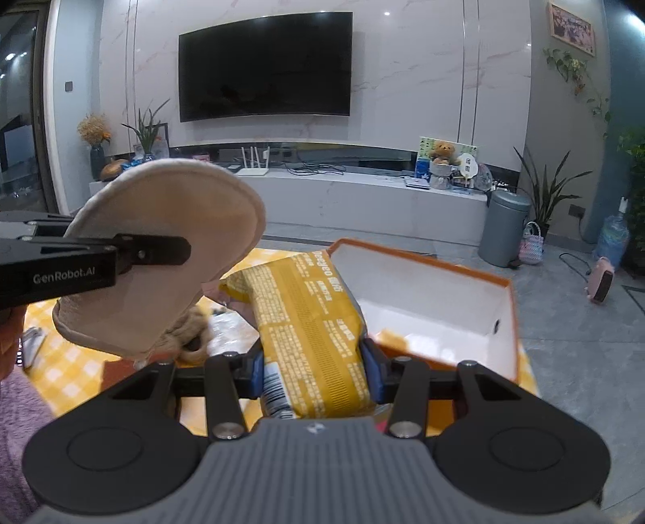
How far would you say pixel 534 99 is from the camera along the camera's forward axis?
1.300 metres

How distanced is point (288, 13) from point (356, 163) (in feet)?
3.687

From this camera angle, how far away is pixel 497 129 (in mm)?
1487

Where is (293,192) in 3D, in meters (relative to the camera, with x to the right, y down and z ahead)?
(-0.156, -0.473, 1.767)

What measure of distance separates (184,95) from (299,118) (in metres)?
0.854

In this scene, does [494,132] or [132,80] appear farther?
[132,80]

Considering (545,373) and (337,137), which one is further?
(337,137)

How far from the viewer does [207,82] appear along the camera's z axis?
161.8 centimetres

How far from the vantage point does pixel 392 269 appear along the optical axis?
0.467 m

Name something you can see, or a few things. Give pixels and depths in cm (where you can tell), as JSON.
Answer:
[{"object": "white slipper", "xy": [181, 208]}, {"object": "orange box", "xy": [500, 318], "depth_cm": 39.0}, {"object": "yellow packet", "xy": [314, 322], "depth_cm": 11.6}]

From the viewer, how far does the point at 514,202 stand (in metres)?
1.291

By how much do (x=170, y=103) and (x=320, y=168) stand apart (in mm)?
1274

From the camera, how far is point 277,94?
160.3 cm

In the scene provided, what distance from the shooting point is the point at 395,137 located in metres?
1.692

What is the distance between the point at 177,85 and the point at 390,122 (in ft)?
5.072

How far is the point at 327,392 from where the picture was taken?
0.311 feet

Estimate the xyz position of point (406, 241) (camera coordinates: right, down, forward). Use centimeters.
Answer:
(50.9, -17.8, 172.1)

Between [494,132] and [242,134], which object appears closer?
[494,132]
